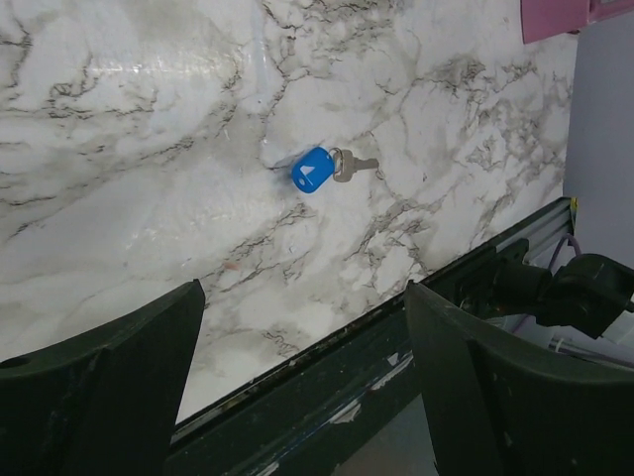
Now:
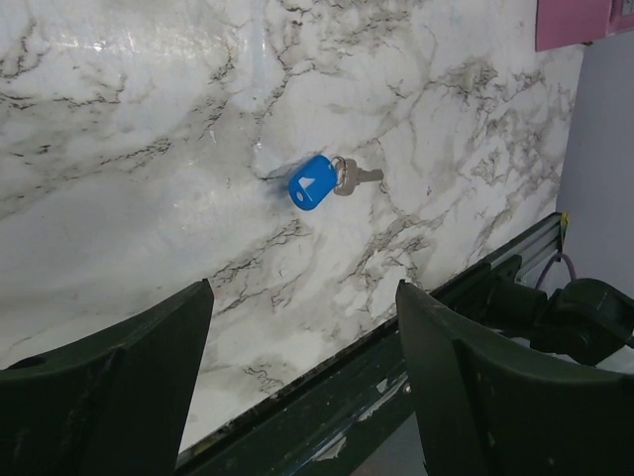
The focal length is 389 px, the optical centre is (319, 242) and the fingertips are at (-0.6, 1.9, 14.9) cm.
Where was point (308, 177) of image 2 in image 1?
[308, 165]
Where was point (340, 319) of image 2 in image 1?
[347, 293]
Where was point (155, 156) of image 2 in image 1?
[181, 151]
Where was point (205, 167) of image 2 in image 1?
[222, 159]
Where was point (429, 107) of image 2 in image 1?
[418, 101]
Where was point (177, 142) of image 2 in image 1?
[199, 140]
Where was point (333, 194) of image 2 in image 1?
[332, 181]
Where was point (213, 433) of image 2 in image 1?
[240, 391]
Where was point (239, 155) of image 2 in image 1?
[249, 149]
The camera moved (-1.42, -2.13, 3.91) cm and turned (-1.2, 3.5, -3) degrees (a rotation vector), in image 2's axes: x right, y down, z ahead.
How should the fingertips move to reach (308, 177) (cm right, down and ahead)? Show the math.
In image 1: (308, 165)
Lens distortion: small
Corrected for the turn = (308, 165) rotated by (1.2, -3.5, 3) degrees = (288, 155)
Shift in y = 155 − 177 = -22 px
Pixels from centre = 155 − 242 = -87 px
Depth = (focal length × move down − pixels from centre × move ahead) / shift = (389 × (-2.13) − (-87) × 3.91) / (-22) = (-828.57 − (-340.17)) / (-22) = -488.4 / (-22) = 22.2 cm
Right of the camera = (x − centre x) × depth / focal length = (308 − 319) × 22.2 / 389 = -0.6 cm
Down from the camera = (y − centre y) × depth / focal length = (177 − 242) × 22.2 / 389 = -3.7 cm
From the fingertips = (right, down, depth) − fingertips = (-0.6, -3.7, 22.2) − (-0.6, 1.9, 14.9) = (0.0, -5.6, 7.3) cm
Between the fingers? no
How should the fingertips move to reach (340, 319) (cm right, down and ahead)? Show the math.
In image 1: (347, 293)
Lens distortion: small
Corrected for the turn = (347, 293) rotated by (1.2, -3.5, 3) degrees = (321, 285)
Shift in y = 285 − 319 = -34 px
Pixels from centre = 285 − 242 = 43 px
Depth = (focal length × move down − pixels from centre × move ahead) / shift = (389 × (-2.13) − 43 × 3.91) / (-34) = (-828.57 − 168.13) / (-34) = -996.7 / (-34) = 29.3 cm
Right of the camera = (x − centre x) × depth / focal length = (340 − 319) × 29.3 / 389 = 1.6 cm
Down from the camera = (y − centre y) × depth / focal length = (319 − 242) × 29.3 / 389 = 5.8 cm
From the fingertips = (right, down, depth) − fingertips = (1.6, 5.8, 29.3) − (-0.6, 1.9, 14.9) = (2.2, 3.9, 14.4) cm
Between the fingers? no
